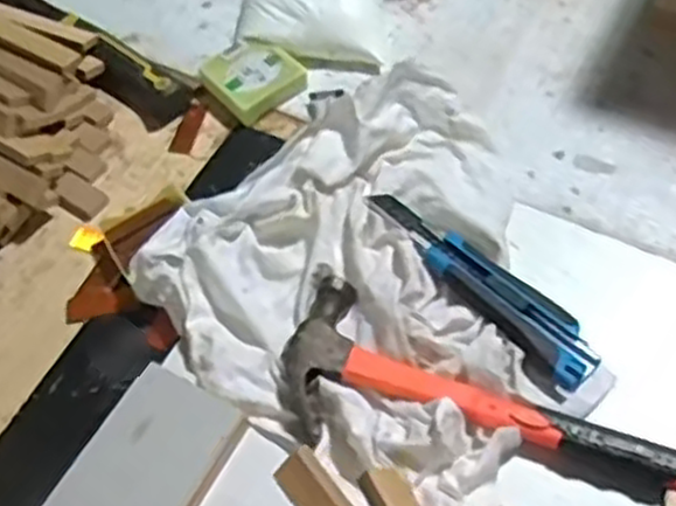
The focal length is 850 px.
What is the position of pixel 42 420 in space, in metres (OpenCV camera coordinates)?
(-0.190, 0.107, 0.548)

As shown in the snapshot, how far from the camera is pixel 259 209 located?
1.900 feet

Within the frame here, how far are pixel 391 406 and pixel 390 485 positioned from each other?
0.12 metres

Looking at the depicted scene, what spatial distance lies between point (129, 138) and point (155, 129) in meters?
0.02

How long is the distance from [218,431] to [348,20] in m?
0.35

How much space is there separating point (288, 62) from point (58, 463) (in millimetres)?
344

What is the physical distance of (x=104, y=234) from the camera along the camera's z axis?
0.61 metres

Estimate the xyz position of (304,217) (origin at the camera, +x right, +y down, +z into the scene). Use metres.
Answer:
(-0.023, -0.024, 0.576)

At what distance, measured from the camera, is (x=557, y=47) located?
701 millimetres

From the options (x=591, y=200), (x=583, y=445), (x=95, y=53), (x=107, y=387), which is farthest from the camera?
(x=95, y=53)

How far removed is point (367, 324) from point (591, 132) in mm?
247

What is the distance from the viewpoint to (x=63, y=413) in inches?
21.65

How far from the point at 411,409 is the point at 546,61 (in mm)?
337

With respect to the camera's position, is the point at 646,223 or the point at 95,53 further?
the point at 95,53

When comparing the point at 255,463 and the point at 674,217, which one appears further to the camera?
the point at 674,217

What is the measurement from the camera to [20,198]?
0.61 m

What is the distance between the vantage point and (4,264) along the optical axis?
62.1cm

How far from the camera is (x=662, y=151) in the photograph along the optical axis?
0.64m

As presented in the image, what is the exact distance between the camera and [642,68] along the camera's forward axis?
2.227ft

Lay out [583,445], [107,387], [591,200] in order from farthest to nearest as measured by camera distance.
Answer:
[591,200] > [107,387] > [583,445]

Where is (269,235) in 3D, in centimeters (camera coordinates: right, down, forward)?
(-4.7, -1.2, 58.3)

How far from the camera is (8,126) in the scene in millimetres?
616

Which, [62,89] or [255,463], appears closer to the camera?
[255,463]
